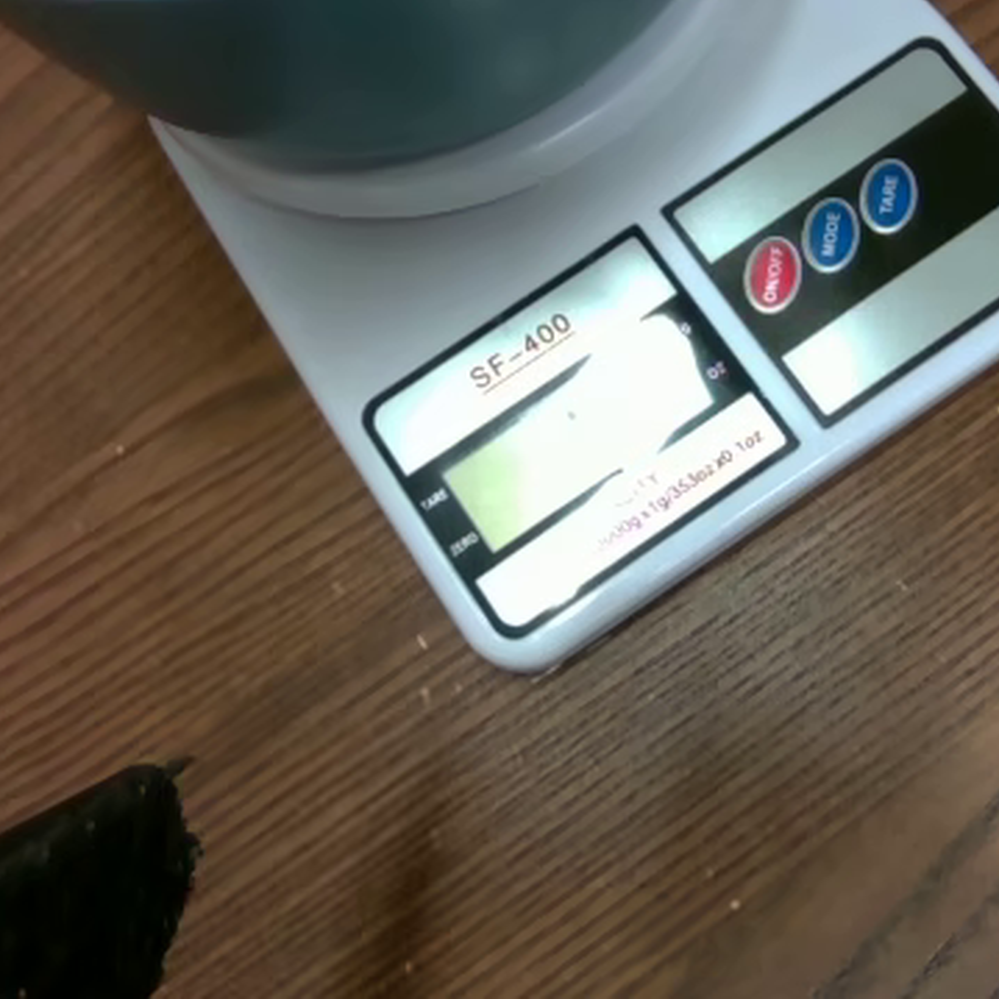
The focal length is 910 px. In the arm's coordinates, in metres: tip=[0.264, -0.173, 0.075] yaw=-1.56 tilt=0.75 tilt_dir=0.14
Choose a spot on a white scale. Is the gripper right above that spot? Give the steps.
White scale: pixel (608, 354)
Where the gripper would land: (680, 796)
Error right in the image ≈ -0.012 m
Error up in the image ≈ 0.083 m
Image right, in the arm's axes = (cos(yaw), sin(yaw)) = (cos(-1.56), sin(-1.56)) = (0.011, -1.000)
Image up, in the arm's axes = (-sin(yaw), cos(yaw)) = (1.000, 0.011)
Move = error right · image right + error up · image up = -0.012 · (0.011, -1.000) + 0.083 · (1.000, 0.011) = (0.083, 0.013) m
New position = tip + move = (0.264, -0.173) + (0.083, 0.013) = (0.347, -0.160) m
Length of the move = √(0.083² + 0.013²) = 0.084 m
Lined up (within 0.02 m)? 0.084 ≥ 0.02, so no
